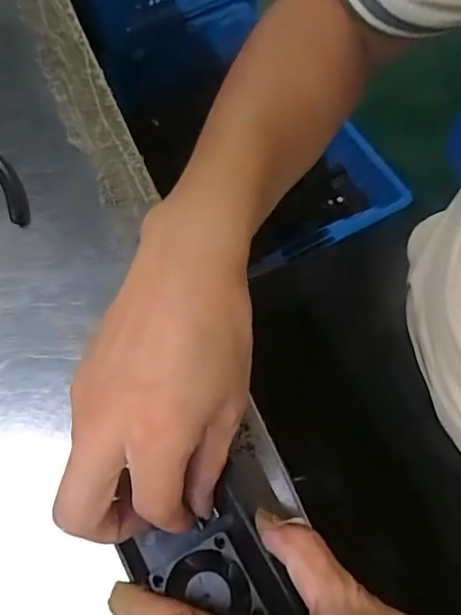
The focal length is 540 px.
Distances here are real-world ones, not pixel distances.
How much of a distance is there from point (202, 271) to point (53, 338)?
150mm

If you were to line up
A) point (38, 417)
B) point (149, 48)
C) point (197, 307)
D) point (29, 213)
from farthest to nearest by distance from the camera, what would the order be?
point (149, 48) > point (29, 213) > point (38, 417) > point (197, 307)

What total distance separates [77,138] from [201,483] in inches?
10.77

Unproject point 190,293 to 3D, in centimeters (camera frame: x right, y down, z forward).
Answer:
(-1.7, -0.6, 21.9)

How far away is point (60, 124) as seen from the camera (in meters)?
0.40

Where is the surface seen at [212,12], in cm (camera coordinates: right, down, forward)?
(-4.0, -62.0, 110.9)

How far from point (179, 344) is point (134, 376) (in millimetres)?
21

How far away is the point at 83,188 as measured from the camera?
1.216 ft

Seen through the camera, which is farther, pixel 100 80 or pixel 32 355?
pixel 100 80

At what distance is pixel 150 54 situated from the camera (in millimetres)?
1111

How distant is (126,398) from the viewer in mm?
202

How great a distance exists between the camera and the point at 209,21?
111.4cm

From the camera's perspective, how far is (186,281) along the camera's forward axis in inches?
8.70

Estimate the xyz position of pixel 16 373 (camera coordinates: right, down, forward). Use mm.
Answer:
(-133, 41, 323)

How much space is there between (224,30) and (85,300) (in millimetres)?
998

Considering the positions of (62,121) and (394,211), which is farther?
(394,211)

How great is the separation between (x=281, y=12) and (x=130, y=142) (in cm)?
13.4

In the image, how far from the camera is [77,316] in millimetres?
334

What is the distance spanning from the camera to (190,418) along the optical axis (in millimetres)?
206

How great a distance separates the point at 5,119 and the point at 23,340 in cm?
19.6

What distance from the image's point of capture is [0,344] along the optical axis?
0.33 meters

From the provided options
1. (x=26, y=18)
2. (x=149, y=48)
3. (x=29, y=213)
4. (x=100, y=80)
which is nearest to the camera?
(x=29, y=213)

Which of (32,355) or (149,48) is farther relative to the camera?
(149,48)
